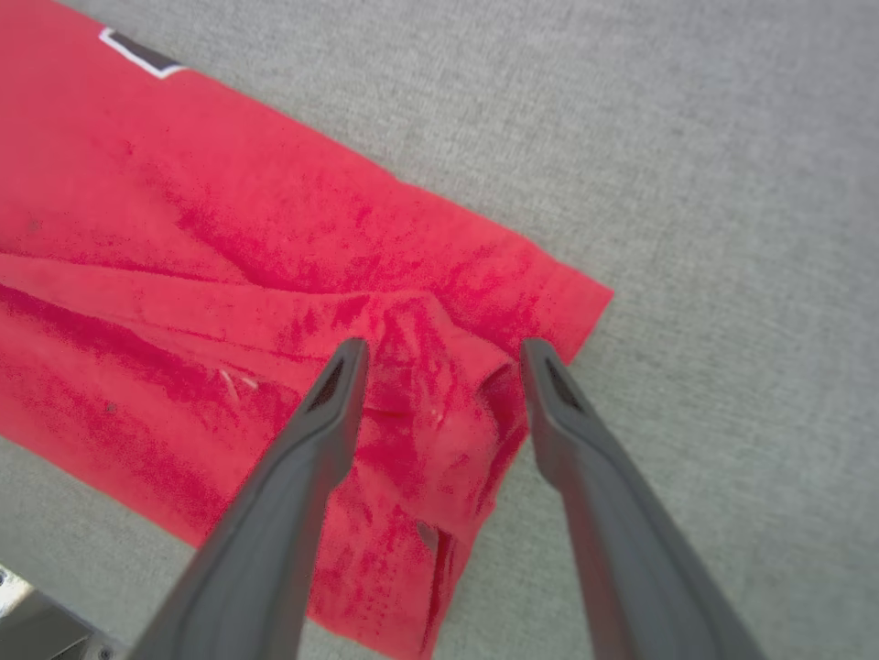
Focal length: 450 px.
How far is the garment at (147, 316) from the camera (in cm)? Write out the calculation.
True size ≈ 13.4 cm
Edge pixels: (68, 472), (257, 101)
Size in pixels = sqrt((257 - 68)^2 + (472 - 101)^2) = 416 px
Distance = focal length * true size / size in pixels = 450 * 13.4 / 416 = 14.5 cm
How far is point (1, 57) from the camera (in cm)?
15.1
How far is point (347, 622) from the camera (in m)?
0.126
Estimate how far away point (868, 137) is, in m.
0.136
